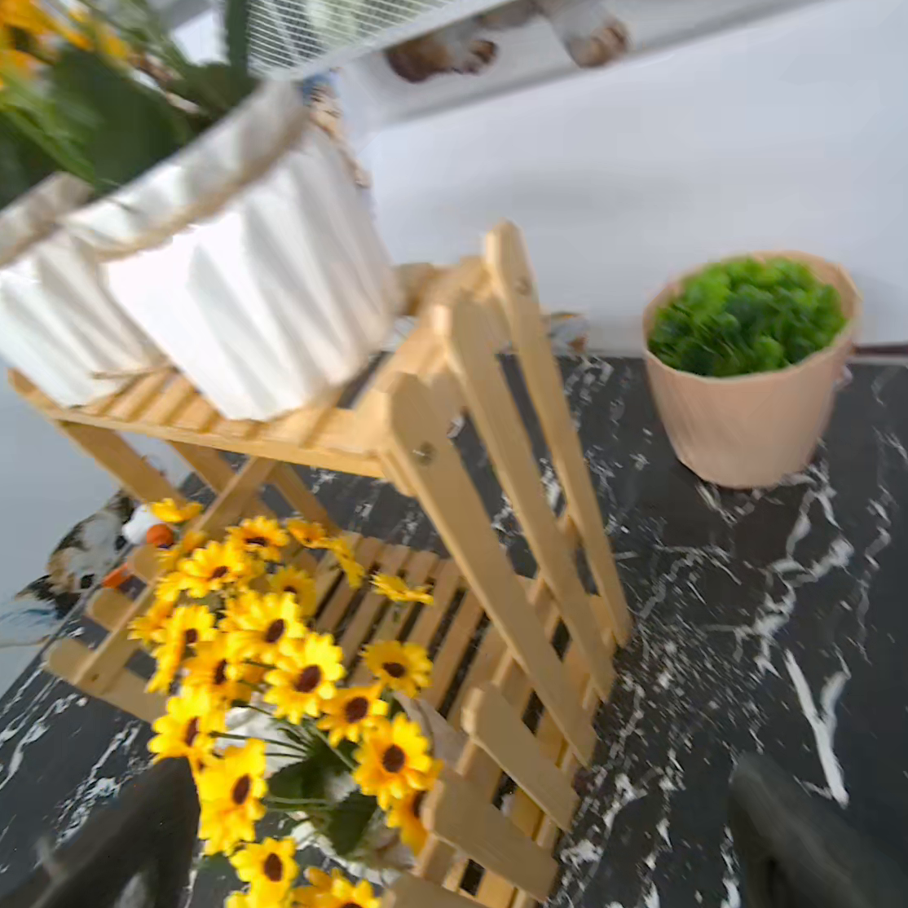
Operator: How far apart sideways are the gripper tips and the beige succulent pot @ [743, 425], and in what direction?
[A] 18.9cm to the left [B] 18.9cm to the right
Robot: [B] 18.9cm to the right
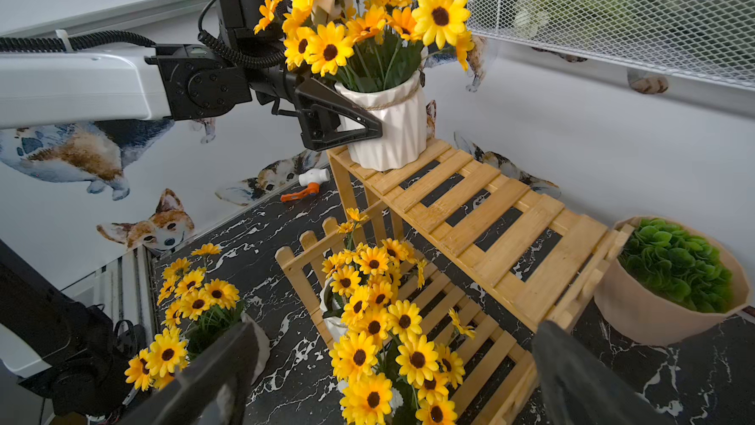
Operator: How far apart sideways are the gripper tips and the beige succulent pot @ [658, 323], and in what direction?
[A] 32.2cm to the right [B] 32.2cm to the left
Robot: [A] 32.2cm to the right
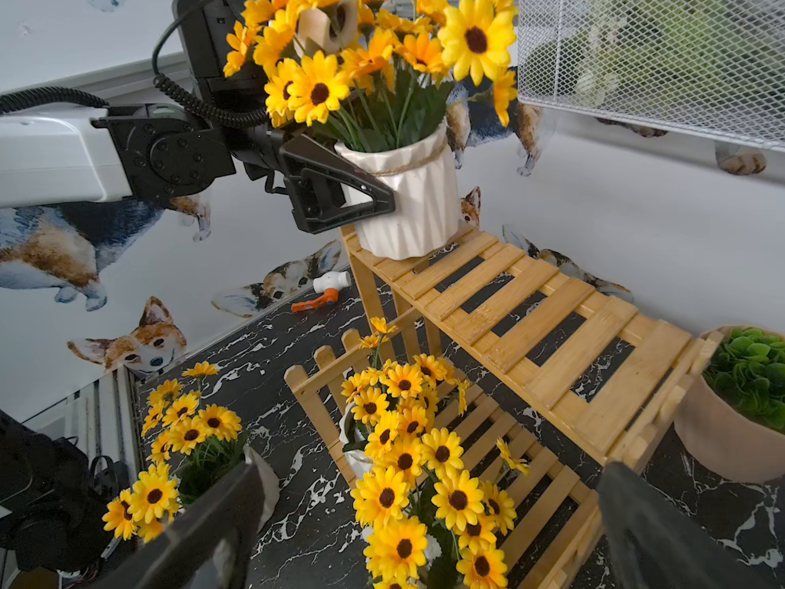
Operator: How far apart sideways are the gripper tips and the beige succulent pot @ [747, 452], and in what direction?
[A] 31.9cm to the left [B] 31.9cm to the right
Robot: [B] 31.9cm to the right
